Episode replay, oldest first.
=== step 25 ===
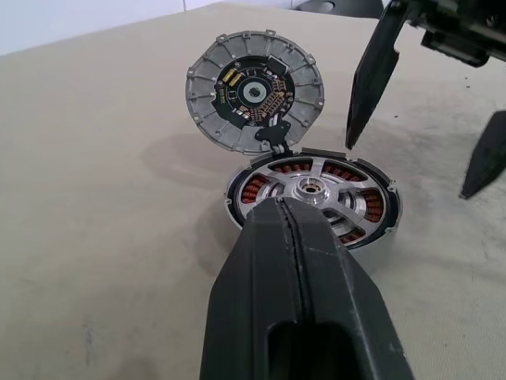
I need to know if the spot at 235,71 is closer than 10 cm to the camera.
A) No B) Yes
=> A
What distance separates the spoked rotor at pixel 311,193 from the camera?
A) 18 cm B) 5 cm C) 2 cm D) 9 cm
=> A
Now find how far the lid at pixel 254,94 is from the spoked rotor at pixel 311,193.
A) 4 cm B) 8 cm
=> B
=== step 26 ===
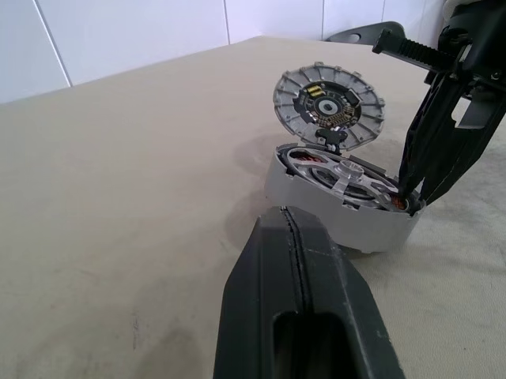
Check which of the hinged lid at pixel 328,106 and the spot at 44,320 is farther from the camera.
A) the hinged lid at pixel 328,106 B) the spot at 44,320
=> A
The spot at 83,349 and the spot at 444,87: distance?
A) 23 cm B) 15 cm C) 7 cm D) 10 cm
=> A
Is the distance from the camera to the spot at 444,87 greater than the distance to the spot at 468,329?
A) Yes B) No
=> A
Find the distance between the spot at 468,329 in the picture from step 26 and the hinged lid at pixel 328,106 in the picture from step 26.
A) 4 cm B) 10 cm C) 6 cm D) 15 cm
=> D
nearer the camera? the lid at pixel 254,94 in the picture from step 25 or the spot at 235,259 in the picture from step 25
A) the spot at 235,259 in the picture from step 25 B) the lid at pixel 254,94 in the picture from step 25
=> A
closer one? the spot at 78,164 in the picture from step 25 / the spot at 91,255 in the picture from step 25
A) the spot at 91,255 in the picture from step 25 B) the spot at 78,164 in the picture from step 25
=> A
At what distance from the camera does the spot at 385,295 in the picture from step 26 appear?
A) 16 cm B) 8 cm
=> A
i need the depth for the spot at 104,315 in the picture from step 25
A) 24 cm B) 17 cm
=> B
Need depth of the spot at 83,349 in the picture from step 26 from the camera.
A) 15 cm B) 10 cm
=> A
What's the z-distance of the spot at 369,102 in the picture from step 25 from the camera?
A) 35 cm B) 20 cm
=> B
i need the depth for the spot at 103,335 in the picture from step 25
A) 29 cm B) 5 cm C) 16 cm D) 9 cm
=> C
